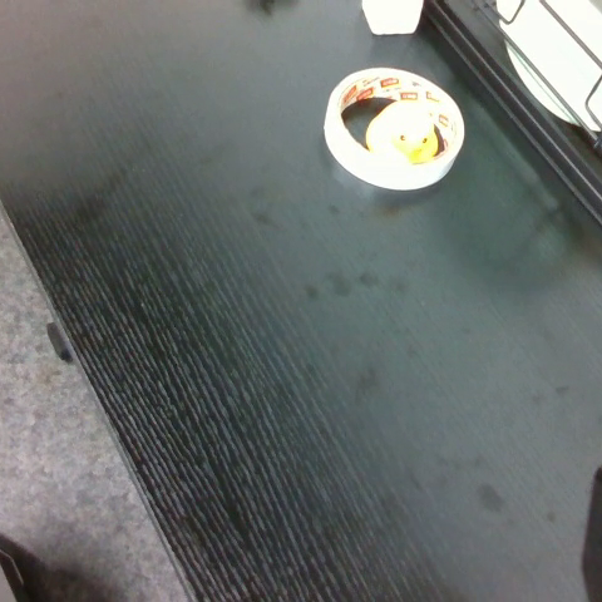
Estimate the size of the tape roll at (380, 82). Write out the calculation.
Physical span ≈ 9.1 cm
Edge pixels: (330, 98), (454, 159)
Apparent span = sqrt((454 - 330)^2 + (159 - 98)^2) = 138 px
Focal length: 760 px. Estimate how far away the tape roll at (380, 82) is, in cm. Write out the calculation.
Depth = focal length * physical span / apparent span = 760 * 9.1 / 138 = 50.1 cm
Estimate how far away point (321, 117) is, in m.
0.524
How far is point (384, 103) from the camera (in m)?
0.539
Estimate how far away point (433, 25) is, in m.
0.595
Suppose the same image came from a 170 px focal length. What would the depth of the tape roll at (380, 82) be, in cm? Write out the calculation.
Depth = focal length * physical span / apparent span = 170 * 9.1 / 138 = 11.2 cm
